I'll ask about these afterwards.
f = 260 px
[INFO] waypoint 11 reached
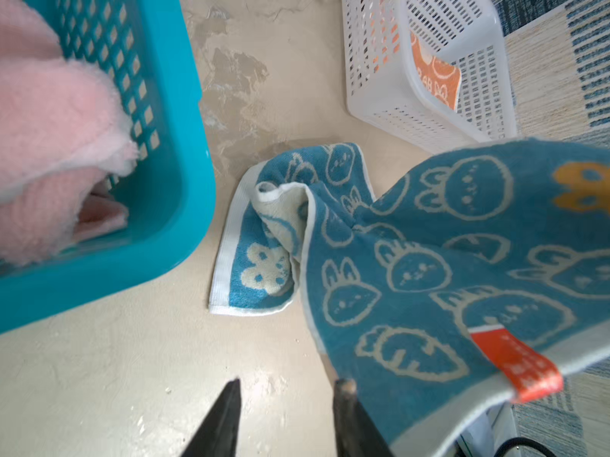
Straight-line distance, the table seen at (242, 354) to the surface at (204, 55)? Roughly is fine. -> About 246 millimetres, straight-line.
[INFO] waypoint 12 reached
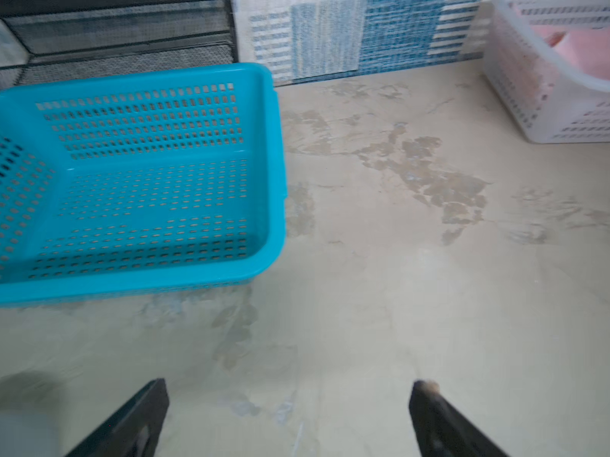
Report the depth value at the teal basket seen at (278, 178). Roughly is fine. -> It's roughly 215 millimetres from the lens.
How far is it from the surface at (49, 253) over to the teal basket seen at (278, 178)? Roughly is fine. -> ~299 millimetres
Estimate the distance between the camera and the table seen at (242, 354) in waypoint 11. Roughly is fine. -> The depth is 215 millimetres.
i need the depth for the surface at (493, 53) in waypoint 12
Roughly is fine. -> Somewhere near 429 millimetres.
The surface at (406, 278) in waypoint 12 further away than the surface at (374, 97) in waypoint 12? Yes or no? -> No.
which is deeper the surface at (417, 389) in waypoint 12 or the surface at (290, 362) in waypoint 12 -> Farther: the surface at (290, 362) in waypoint 12
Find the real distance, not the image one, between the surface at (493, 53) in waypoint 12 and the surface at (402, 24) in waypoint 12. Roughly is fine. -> approx 155 millimetres
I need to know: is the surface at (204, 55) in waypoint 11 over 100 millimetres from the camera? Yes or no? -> Yes.
